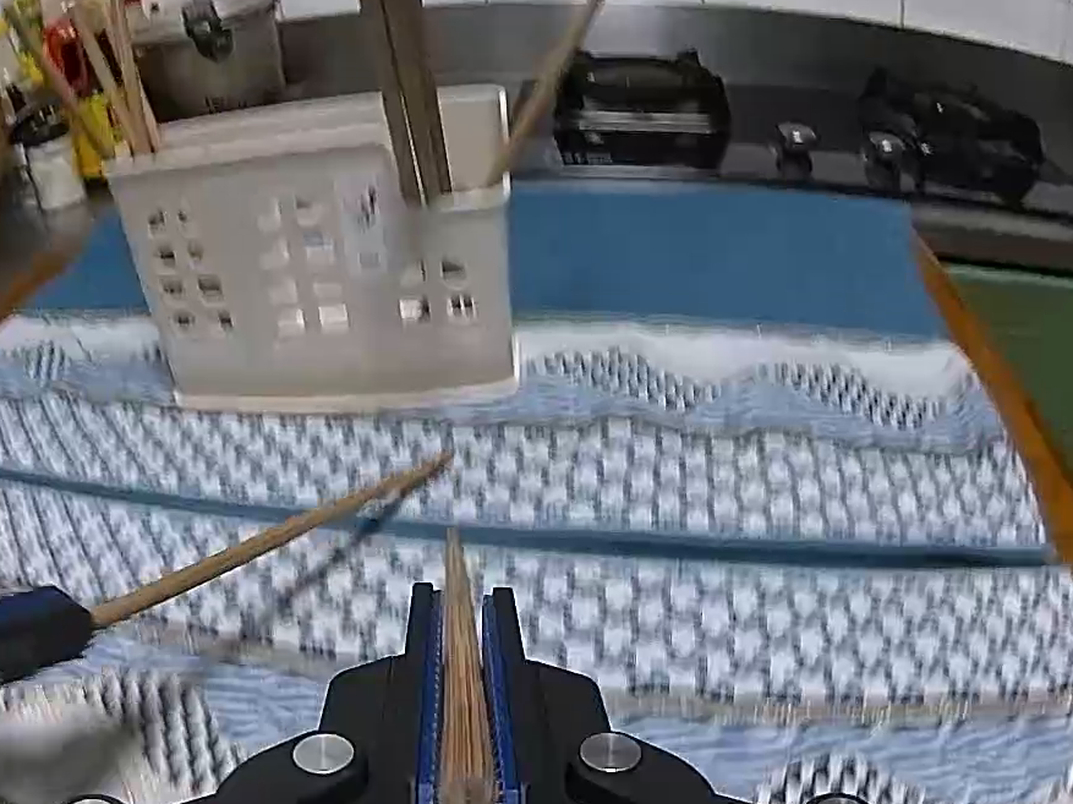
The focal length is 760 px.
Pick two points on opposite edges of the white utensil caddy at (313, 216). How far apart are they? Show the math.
Actual span ≈ 16.1 cm
Opposite edges: (303, 101), (330, 407)
Span in pixels = √((330 - 303)² + (407 - 101)²) = 307 px
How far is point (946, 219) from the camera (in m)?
0.602
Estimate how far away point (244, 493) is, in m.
0.345
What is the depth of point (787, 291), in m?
0.436
